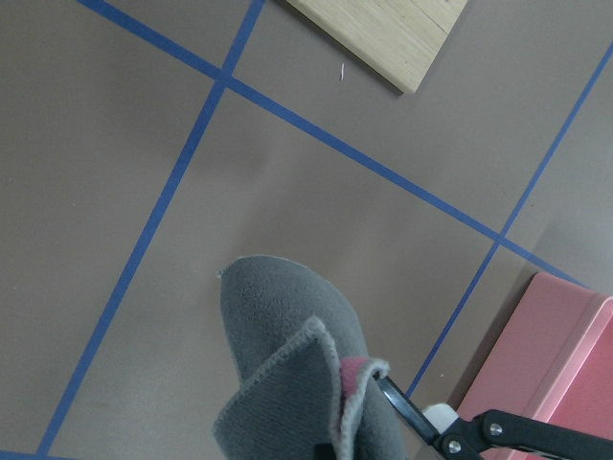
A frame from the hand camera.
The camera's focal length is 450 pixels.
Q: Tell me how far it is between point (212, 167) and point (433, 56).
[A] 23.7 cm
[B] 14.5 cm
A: [A]
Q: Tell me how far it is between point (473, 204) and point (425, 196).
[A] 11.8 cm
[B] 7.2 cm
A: [B]
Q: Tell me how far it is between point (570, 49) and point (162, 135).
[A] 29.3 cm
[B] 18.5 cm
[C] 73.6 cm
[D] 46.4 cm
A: [D]
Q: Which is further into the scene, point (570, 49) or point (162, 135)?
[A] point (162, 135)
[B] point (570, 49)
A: [B]
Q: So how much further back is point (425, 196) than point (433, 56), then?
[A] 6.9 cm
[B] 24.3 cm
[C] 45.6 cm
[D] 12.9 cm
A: [A]
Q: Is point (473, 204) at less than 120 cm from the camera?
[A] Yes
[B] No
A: [A]
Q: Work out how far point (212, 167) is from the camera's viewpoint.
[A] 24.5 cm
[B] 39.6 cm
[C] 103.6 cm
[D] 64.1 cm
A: [B]
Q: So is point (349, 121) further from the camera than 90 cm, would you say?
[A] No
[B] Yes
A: [A]
